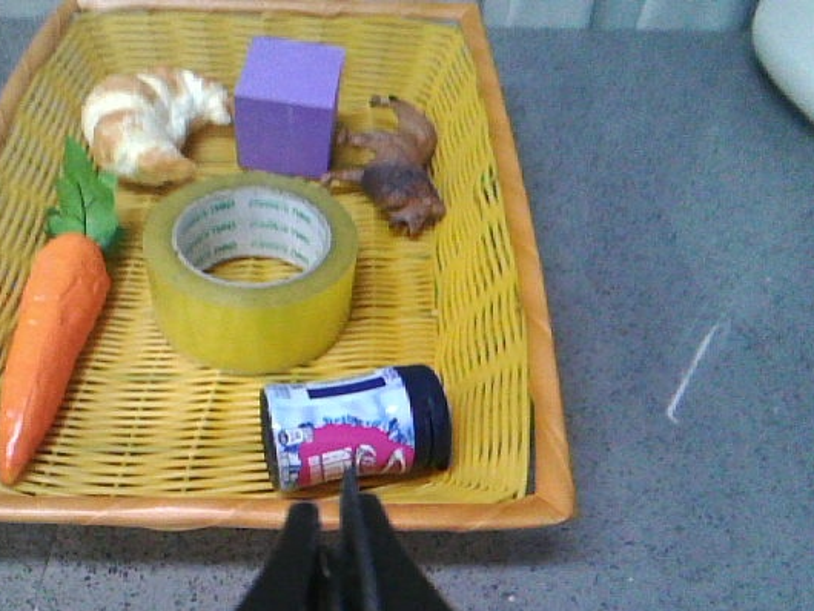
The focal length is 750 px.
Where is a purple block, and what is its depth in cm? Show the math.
Pixel: (287, 88)
Opposite edges: (235, 99), (336, 113)
Apparent size = √((336 - 235)² + (113 - 99)²) = 102 px
Actual size ≈ 6.0 cm
Depth = focal length × actual size / apparent size = 750 × 6.0 / 102 = 44.1 cm
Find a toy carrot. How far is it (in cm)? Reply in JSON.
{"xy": [66, 290], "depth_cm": 38.0}
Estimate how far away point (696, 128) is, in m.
0.563
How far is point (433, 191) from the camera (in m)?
0.449
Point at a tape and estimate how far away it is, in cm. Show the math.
Pixel: (237, 326)
Opposite edges: (151, 289), (354, 257)
Apparent size = √((354 - 151)² + (289 - 257)²) = 206 px
Actual size ≈ 10.2 cm
Depth = focal length × actual size / apparent size = 750 × 10.2 / 206 = 37.1 cm
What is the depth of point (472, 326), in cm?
37.5
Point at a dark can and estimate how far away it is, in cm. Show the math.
Pixel: (380, 422)
Opposite edges: (349, 378), (362, 474)
Apparent size = √((362 - 349)² + (474 - 378)²) = 97 px
Actual size ≈ 4.1 cm
Depth = focal length × actual size / apparent size = 750 × 4.1 / 97 = 31.7 cm
